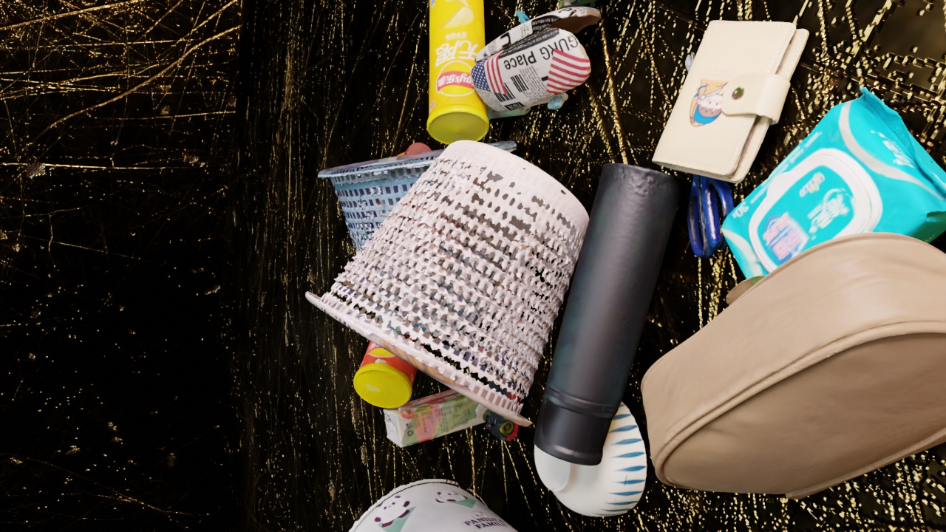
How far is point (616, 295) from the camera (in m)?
0.542
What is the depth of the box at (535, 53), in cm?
69.5
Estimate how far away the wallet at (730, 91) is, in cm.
49.4
